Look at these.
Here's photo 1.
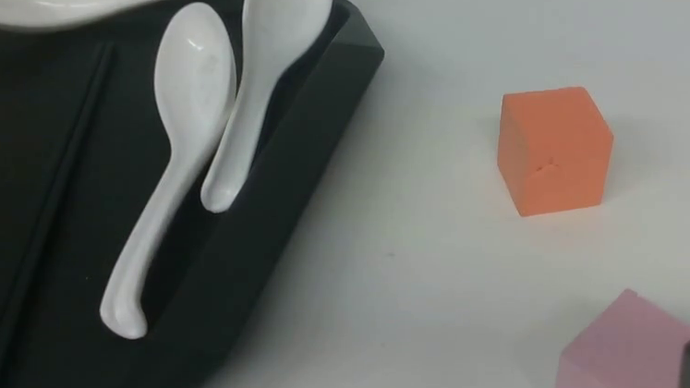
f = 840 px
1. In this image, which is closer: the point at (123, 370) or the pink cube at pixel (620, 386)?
The pink cube at pixel (620, 386).
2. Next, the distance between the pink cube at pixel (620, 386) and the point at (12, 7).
12.6in.
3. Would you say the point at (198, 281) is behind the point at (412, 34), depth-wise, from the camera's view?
No.
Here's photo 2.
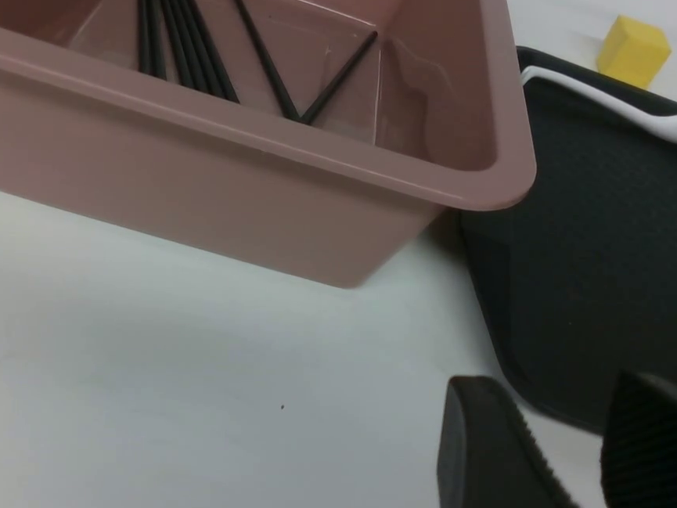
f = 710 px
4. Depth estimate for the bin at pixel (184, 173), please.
8.8in.
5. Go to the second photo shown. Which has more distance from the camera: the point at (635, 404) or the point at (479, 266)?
The point at (479, 266).
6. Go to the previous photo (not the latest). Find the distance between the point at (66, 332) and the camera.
11.1in.
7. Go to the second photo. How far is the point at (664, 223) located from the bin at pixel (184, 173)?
10.4in.
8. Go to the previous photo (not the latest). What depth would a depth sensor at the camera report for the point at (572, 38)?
15.7in.
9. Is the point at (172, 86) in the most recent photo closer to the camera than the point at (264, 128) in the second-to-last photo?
Yes.
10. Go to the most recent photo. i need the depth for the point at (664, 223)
14.8in.
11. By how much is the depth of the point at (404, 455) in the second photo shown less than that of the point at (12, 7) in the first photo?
6.6in.
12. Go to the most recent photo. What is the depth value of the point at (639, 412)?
4.4in.
